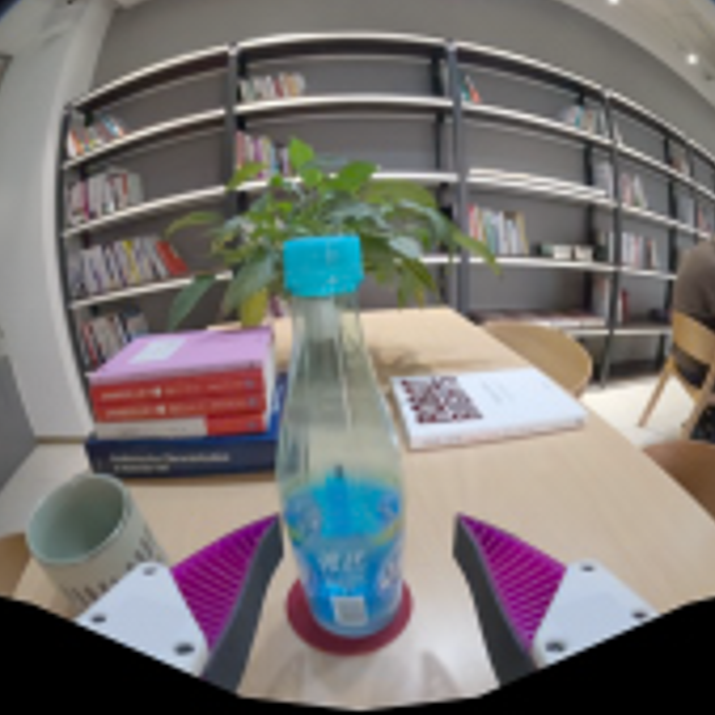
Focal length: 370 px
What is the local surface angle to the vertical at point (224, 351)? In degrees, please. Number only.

88

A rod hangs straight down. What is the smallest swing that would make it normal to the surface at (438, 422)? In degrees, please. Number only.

2

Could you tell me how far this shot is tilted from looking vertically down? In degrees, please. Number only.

70

